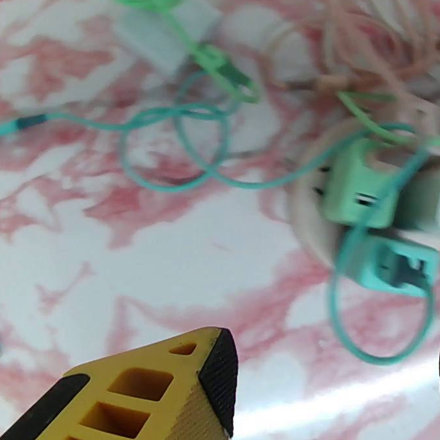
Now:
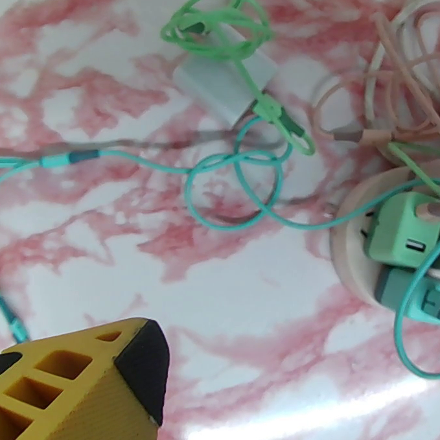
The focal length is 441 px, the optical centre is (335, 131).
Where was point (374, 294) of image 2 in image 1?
[332, 260]
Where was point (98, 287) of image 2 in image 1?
[47, 255]
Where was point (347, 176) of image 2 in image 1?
[305, 129]
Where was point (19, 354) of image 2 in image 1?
on the gripper
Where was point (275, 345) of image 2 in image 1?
[229, 317]
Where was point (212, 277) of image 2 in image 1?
[158, 242]
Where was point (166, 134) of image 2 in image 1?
[111, 93]
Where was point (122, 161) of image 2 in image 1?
[68, 124]
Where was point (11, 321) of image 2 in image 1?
out of view
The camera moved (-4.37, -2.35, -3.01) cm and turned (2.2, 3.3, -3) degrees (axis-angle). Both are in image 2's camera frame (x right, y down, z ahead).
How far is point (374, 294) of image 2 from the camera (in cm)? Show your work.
Same point in image 1: (332, 260)
Lens distortion: too large to triangulate
Estimated depth ≈ 26.8 cm
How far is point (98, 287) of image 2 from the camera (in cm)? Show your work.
Same point in image 1: (47, 255)
Lens distortion: too large to triangulate
Estimated depth ≈ 23.2 cm
